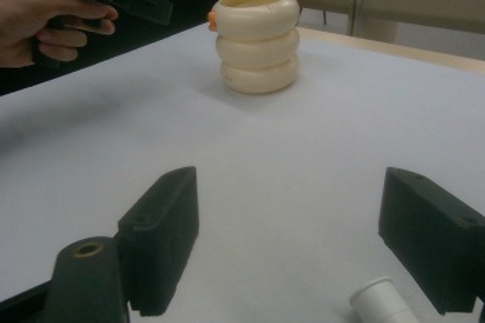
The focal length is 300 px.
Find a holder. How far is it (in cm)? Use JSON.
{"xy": [257, 43], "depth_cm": 33.5}
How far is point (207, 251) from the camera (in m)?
0.212
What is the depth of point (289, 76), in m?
0.374
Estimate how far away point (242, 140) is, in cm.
30.8
